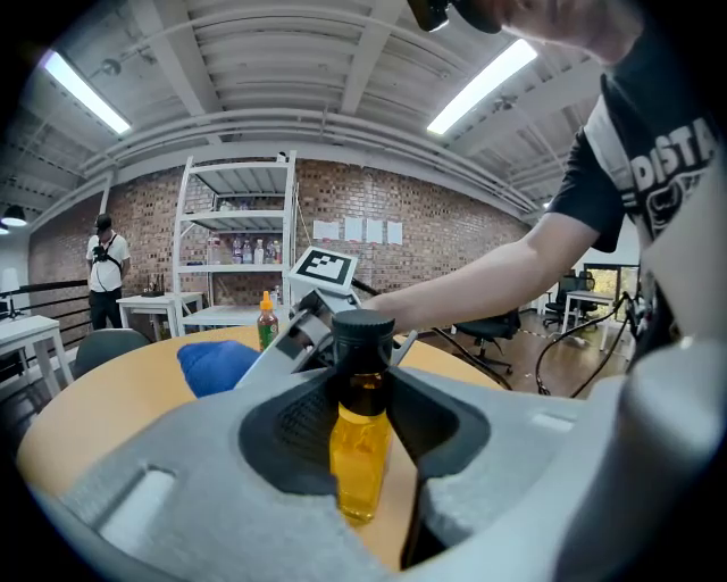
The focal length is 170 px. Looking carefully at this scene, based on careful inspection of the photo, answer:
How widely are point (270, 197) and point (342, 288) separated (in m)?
2.116

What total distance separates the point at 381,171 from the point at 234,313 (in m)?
2.436

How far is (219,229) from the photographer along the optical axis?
1.503m

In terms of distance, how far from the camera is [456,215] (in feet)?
8.318

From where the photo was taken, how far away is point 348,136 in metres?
1.637

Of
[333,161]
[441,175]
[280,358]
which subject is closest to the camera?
[280,358]

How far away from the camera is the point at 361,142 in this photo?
66.84 inches

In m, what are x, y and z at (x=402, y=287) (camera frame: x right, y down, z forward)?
(0.538, -0.003, 2.315)

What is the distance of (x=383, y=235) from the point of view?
2.159 m

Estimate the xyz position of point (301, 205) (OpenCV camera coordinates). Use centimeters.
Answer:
(-71.4, -94.8, 180.7)

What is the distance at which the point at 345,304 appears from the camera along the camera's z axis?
163mm

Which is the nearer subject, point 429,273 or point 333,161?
point 333,161

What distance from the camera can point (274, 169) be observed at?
119.1 cm

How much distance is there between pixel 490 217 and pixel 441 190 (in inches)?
52.92

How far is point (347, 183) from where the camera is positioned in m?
1.954

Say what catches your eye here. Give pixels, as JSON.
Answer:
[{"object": "black-capped amber bottle", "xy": [360, 437]}]

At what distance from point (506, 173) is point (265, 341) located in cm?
438.1

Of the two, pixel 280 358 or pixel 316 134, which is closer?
pixel 280 358
